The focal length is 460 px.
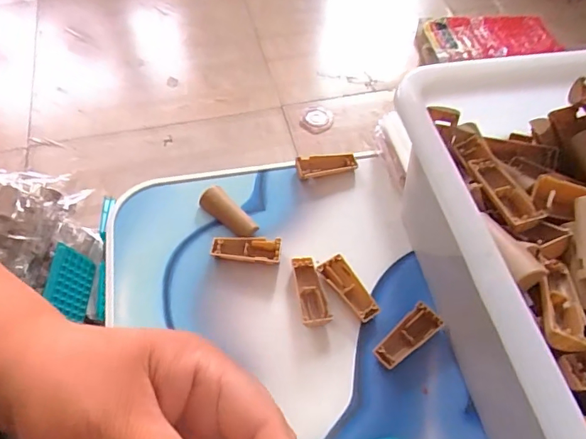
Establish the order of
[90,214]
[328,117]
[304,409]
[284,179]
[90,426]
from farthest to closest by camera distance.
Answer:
[328,117] → [90,214] → [284,179] → [304,409] → [90,426]

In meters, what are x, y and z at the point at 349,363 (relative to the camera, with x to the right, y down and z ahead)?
(0.036, 0.093, 0.297)

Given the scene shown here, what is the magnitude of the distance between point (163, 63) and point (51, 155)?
1.620ft

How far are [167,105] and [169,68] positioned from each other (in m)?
0.256

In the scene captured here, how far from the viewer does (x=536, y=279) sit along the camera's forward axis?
21.7cm

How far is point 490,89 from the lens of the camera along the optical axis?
29.7 cm

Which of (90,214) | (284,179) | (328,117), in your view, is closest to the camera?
(284,179)

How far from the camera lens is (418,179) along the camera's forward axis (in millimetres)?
349

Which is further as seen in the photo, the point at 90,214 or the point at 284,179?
the point at 90,214

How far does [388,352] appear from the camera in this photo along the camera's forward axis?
0.297m

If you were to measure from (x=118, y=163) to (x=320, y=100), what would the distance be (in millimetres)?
531

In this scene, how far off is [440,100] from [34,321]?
24.9 cm

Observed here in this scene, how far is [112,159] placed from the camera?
108.1 cm

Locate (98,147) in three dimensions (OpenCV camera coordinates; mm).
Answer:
(-456, -169, 1086)

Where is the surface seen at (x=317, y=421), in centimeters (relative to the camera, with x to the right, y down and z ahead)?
(1.5, 12.1, 27.7)

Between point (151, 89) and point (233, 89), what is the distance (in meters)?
0.213

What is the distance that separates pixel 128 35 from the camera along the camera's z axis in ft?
4.758

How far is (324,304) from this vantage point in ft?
1.019

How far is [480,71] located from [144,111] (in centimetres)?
104.3

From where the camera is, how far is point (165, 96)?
1188 millimetres

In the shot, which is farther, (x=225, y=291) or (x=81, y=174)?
(x=81, y=174)

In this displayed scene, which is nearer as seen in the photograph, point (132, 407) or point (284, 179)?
point (132, 407)

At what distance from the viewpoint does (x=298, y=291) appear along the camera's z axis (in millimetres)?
317
